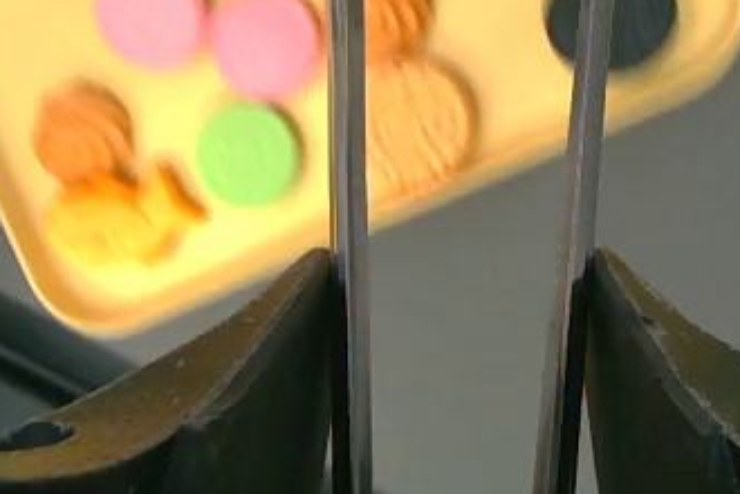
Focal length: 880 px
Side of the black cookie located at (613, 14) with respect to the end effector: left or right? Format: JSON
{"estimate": "right"}
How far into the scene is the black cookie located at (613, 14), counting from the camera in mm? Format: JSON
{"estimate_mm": 314}
